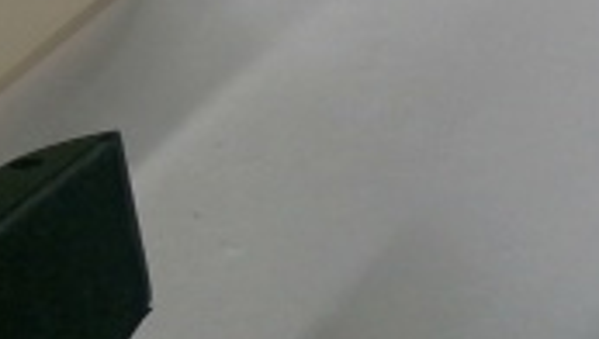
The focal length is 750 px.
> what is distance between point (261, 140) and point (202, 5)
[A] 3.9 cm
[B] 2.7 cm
A
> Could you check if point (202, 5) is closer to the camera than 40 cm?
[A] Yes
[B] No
A
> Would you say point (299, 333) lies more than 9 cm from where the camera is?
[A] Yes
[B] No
A
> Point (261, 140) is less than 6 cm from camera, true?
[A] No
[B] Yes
A
